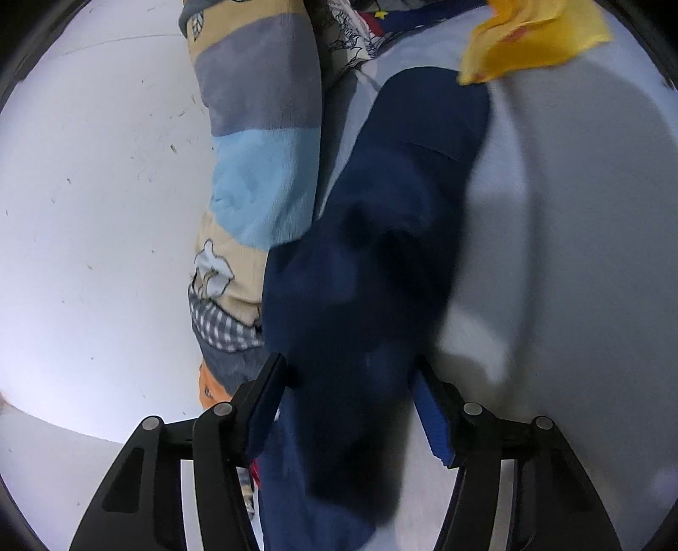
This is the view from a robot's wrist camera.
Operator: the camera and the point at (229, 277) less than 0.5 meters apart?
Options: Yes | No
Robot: Yes
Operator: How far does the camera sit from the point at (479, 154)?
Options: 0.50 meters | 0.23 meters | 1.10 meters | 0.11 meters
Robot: 0.11 meters
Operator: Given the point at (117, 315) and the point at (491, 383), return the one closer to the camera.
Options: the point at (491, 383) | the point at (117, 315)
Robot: the point at (491, 383)
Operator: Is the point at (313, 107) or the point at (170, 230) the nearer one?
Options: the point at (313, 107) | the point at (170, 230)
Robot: the point at (313, 107)
